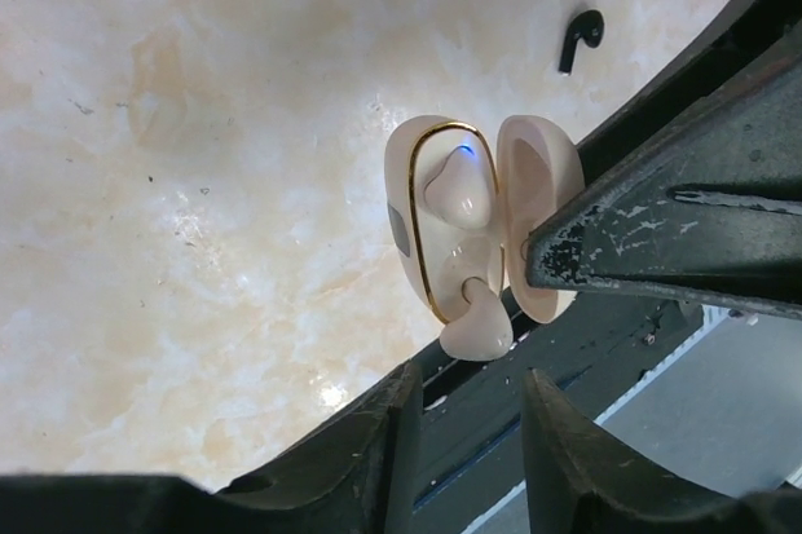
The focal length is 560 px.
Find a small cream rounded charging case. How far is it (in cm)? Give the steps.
Location: (471, 203)
Endpoints: (483, 137), (483, 360)
Span in pixels = 360 - 137 = 223 px
True span ≈ 5.5 cm
Depth = focal length * true span / span in pixels = 560 * 5.5 / 223 = 13.8 cm
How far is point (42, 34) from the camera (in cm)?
17.4
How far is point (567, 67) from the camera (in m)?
0.278
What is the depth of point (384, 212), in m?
0.264
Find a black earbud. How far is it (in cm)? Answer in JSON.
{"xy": [585, 26], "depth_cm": 27.2}
